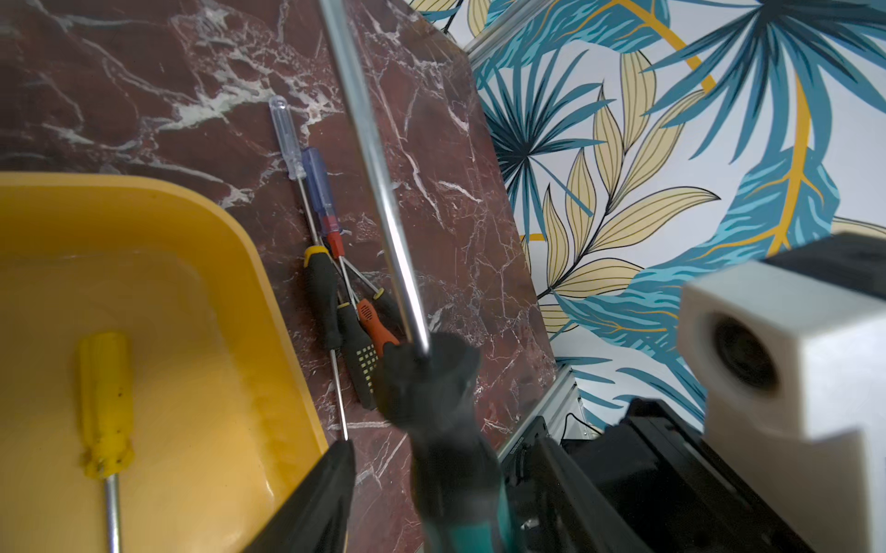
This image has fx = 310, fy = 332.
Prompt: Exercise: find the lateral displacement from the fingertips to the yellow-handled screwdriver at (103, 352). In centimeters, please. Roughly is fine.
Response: My estimate is 18 centimeters left.

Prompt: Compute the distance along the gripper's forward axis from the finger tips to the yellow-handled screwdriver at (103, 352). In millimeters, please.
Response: The yellow-handled screwdriver at (103, 352): 66 millimeters.

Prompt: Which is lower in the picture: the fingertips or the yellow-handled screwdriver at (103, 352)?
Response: In the picture, the fingertips appear lower than the yellow-handled screwdriver at (103, 352).

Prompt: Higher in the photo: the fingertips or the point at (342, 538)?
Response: The fingertips are higher in the photo.

